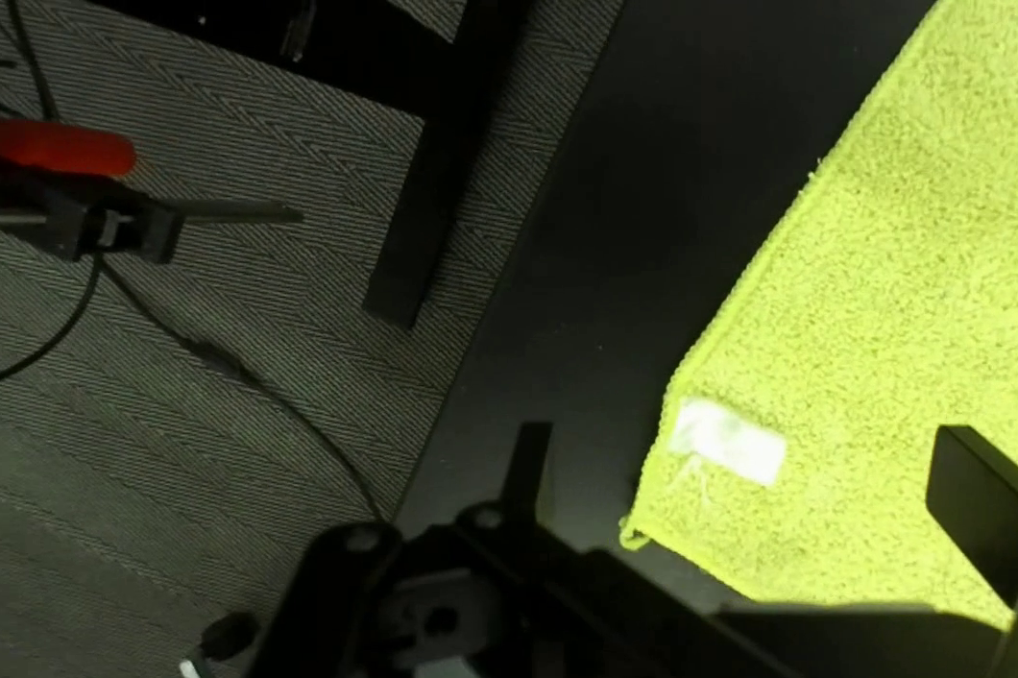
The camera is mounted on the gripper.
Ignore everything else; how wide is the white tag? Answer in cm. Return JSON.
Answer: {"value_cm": 1.9}
